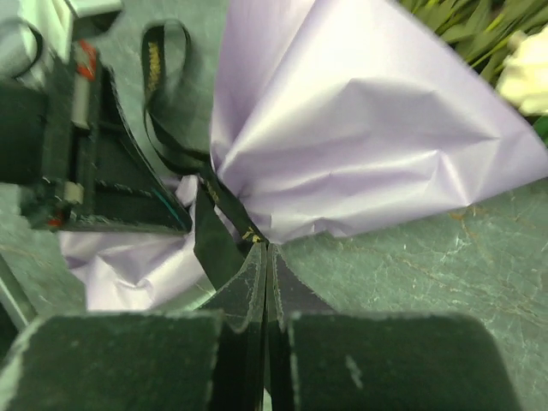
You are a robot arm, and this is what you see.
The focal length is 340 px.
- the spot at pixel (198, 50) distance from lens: 34.3 centimetres
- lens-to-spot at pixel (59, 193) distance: 16.3 centimetres
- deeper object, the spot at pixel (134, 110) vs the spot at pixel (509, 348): the spot at pixel (134, 110)
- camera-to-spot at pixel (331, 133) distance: 18.2 centimetres
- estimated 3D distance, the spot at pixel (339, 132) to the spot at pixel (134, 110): 23.9 centimetres
